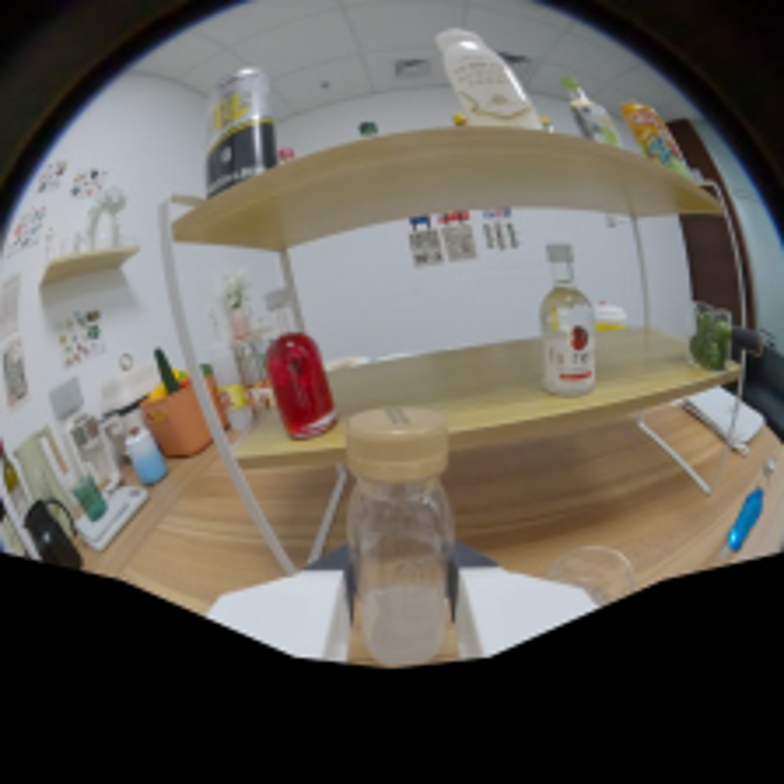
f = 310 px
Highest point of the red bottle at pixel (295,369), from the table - 0.250 meters
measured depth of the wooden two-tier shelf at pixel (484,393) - 0.213 meters
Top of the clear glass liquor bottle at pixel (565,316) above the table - 0.252 meters
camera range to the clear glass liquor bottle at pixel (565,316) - 0.160 meters
